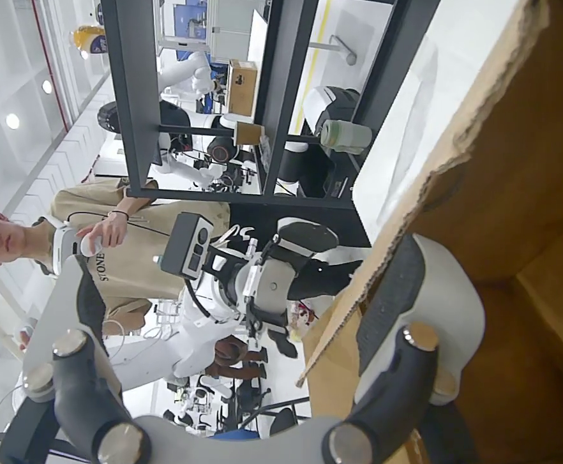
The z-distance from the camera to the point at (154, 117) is 76.7 cm.
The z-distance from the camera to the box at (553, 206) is 23.1 cm.
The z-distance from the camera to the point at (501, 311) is 28.0 cm.
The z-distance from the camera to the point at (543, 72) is 15.2 cm.
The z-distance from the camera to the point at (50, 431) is 7.0 cm.
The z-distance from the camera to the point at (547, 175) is 20.5 cm.
